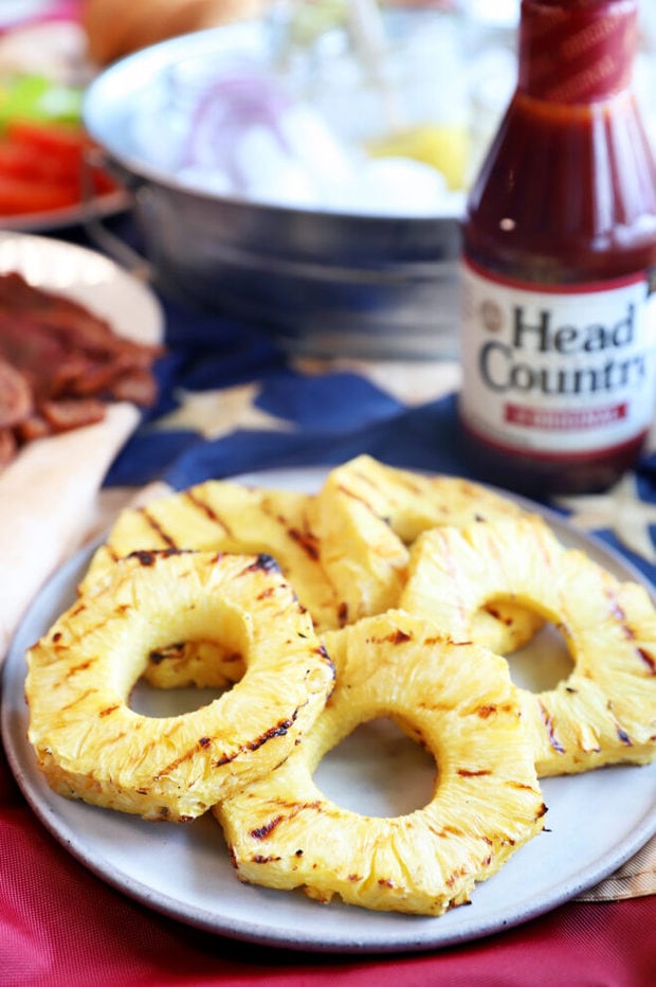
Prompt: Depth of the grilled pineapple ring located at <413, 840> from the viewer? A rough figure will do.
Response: About 45 cm

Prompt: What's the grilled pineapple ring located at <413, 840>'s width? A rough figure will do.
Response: About 8 cm

